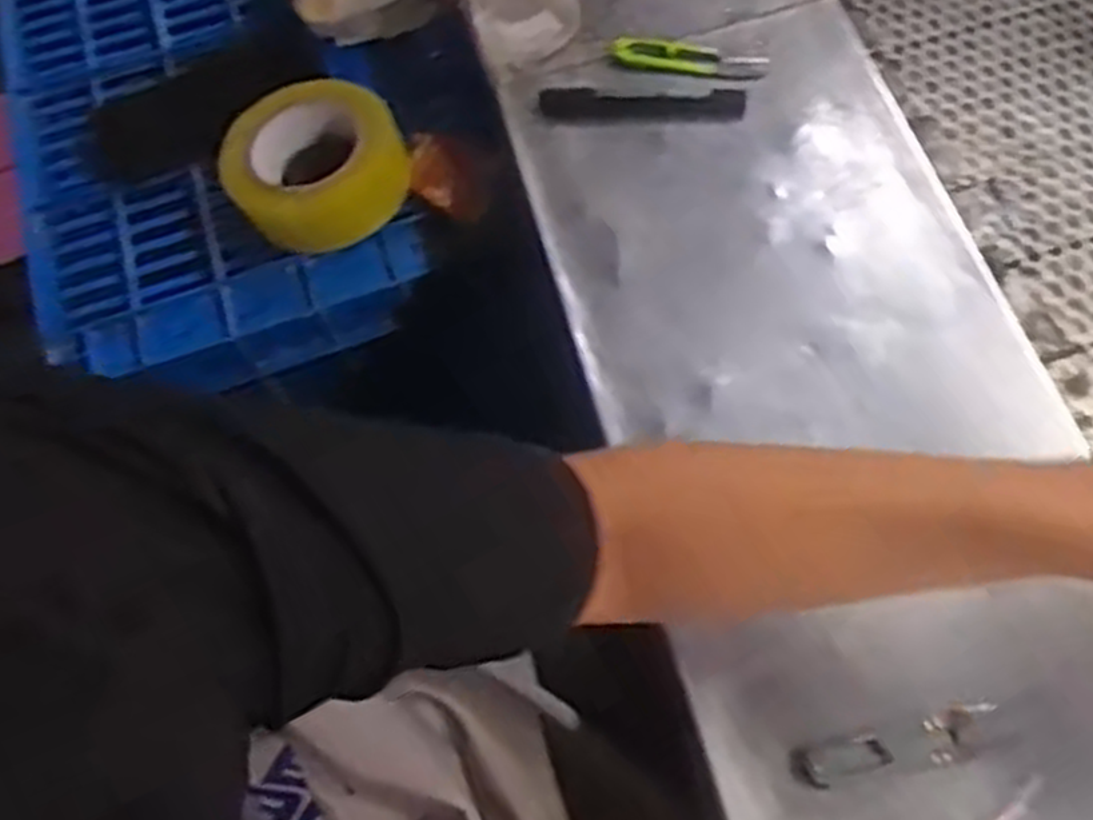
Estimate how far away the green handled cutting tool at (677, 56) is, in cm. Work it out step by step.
Edge pixels: (607, 50), (768, 69)
True size across the line of sight ≈ 10.9 cm
Size in pixels = √((768 - 607)² + (69 - 50)²) = 162 px
Focal length ≈ 990 px
Depth = focal length × true size / size in pixels = 990 × 10.9 / 162 = 66.6 cm
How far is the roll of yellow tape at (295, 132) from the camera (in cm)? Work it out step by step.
Edge pixels: (217, 167), (411, 167)
True size across the line of sight ≈ 14.3 cm
Size in pixels = 411 - 217 = 194 px
Depth = focal length × true size / size in pixels = 990 × 14.3 / 194 = 73.0 cm
